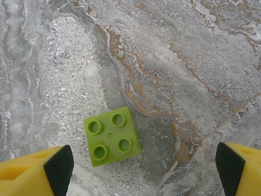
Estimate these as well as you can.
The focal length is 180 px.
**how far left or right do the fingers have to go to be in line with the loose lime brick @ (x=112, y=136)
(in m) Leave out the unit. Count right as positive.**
-0.020

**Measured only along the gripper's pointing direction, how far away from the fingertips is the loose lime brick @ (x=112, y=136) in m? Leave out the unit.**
0.023

